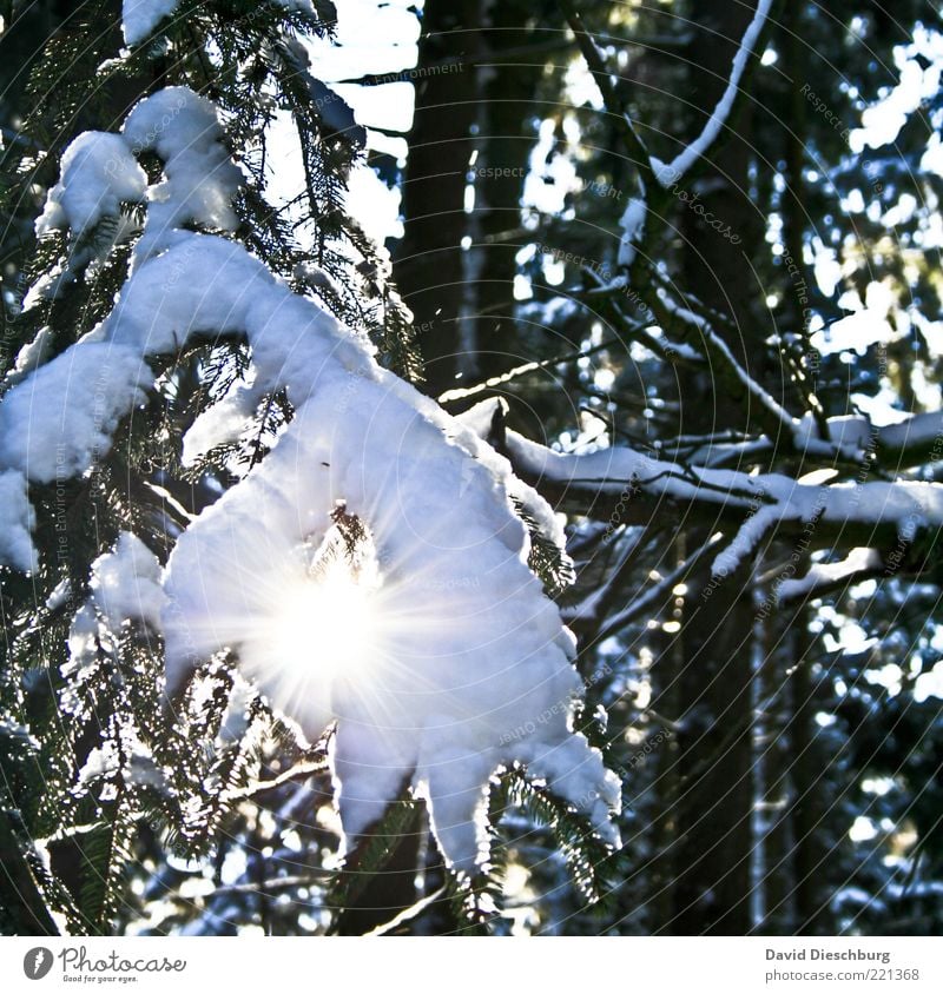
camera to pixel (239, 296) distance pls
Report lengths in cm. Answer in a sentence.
From the lens, pixel (239, 296) is about 126.4 cm away.
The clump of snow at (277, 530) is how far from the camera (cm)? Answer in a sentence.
The range from the camera to the clump of snow at (277, 530) is 119.7 cm.
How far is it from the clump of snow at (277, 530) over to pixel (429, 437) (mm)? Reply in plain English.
Straight-line distance, the clump of snow at (277, 530) to pixel (429, 437): 146 mm.
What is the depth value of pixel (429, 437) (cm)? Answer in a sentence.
The distance between the lens and pixel (429, 437) is 123.2 cm.
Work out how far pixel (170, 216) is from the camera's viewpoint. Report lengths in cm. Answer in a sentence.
Along the camera's viewing axis, pixel (170, 216) is 132.1 cm out.
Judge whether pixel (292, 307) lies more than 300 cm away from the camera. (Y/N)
N
